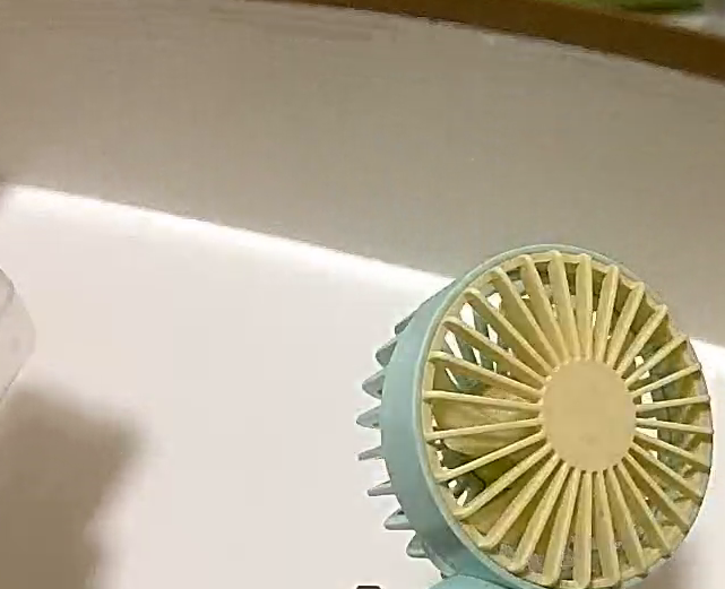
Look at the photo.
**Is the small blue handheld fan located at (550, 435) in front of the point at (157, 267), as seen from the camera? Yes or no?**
Yes.

